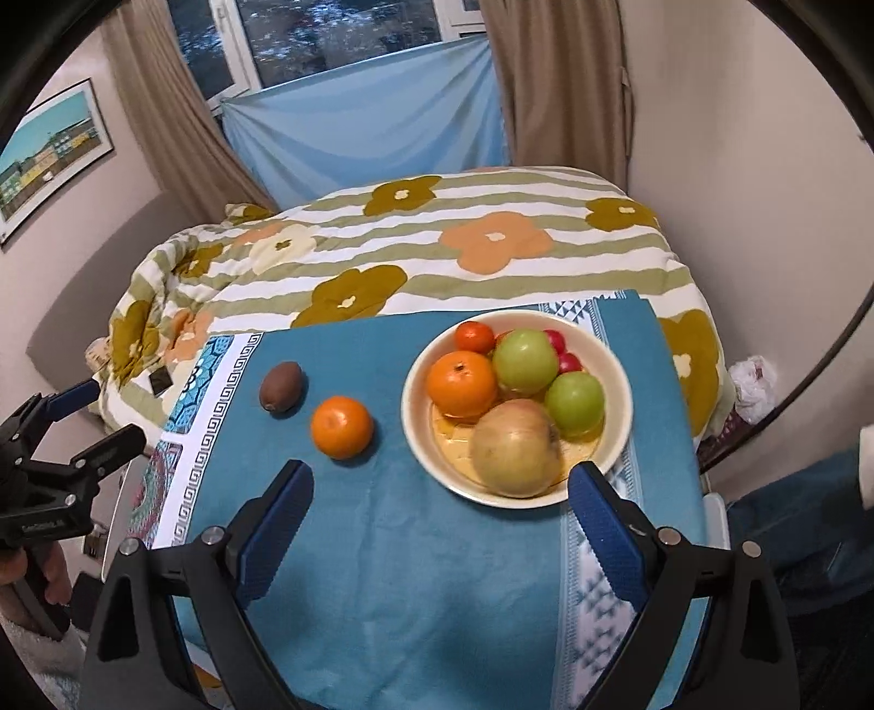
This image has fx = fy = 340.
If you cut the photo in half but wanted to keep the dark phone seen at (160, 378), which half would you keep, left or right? left
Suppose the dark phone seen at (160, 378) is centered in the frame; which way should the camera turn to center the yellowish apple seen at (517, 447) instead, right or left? right
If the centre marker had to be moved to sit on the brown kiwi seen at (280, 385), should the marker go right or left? left
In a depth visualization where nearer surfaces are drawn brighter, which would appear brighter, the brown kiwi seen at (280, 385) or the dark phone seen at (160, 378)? the brown kiwi
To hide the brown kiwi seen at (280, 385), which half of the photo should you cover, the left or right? left
